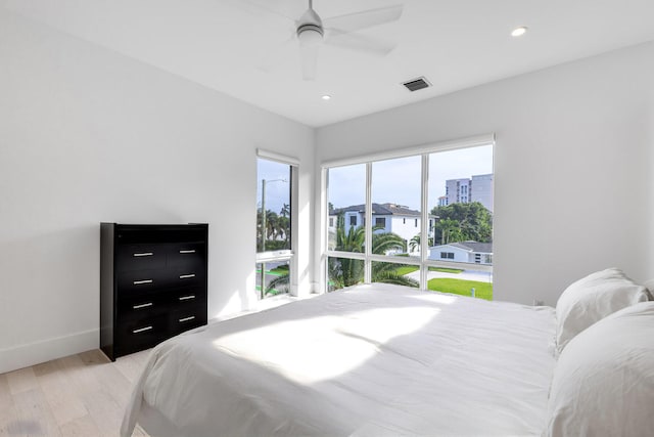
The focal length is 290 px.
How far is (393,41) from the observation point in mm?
2434

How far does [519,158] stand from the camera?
2.96 meters

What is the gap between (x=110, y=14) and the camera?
7.07 ft

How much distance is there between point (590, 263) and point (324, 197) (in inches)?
128

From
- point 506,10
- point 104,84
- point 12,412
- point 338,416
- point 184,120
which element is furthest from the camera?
point 184,120

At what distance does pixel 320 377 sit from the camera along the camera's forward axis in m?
1.02

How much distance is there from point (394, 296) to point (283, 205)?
261cm

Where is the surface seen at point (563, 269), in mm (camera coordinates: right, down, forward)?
(2192, 473, 2715)

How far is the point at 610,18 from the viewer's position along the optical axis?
2.14 meters

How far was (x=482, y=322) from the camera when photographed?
1625mm

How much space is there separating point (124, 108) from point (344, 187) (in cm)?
287

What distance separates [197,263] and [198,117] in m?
1.62

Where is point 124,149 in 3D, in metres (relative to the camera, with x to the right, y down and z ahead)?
(-1.90, -0.64, 2.75)

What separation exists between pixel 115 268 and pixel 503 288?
361cm

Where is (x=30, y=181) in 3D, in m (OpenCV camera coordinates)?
(-2.29, -0.28, 2.26)

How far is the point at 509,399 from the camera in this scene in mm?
906

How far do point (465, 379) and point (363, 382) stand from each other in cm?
36

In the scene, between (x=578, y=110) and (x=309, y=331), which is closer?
(x=309, y=331)

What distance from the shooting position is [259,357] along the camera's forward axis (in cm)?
115

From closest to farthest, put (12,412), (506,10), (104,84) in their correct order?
(12,412), (506,10), (104,84)

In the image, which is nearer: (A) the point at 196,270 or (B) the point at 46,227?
(B) the point at 46,227

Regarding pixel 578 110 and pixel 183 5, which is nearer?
pixel 183 5

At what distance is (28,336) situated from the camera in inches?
89.1
